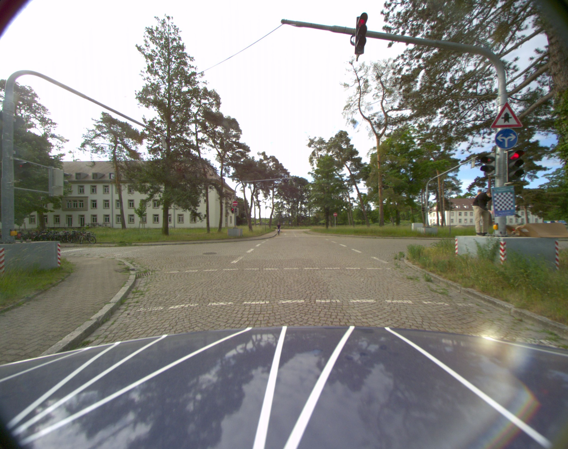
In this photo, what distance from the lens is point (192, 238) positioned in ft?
69.6

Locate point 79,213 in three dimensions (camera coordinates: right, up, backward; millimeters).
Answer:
(-48645, 3213, -47209)

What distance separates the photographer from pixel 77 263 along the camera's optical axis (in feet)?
30.7

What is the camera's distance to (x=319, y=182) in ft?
107

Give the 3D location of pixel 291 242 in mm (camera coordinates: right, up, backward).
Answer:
(578, -1404, -17382)

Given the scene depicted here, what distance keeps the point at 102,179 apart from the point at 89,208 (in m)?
7.41

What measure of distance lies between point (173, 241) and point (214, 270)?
13272 millimetres

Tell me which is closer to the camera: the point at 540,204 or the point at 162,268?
the point at 162,268

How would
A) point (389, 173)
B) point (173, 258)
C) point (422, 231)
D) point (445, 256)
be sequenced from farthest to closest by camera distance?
1. point (389, 173)
2. point (422, 231)
3. point (173, 258)
4. point (445, 256)

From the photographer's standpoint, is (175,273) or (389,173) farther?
(389,173)

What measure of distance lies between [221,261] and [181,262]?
1.81 m

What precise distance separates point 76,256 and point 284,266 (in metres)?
12.4

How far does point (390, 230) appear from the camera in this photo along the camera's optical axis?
80.9ft

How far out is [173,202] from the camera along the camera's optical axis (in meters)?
17.0

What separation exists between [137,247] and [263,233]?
1813 centimetres

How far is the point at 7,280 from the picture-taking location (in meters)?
4.65

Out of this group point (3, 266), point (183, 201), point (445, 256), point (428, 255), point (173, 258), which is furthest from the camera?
point (183, 201)

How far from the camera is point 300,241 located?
731 inches

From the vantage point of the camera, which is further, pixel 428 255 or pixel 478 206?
pixel 428 255

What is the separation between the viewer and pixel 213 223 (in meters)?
46.4

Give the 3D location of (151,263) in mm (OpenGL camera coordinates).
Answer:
(-6240, -1697, -9299)

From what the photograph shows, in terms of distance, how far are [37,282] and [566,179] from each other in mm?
16133

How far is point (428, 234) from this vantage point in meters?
22.1
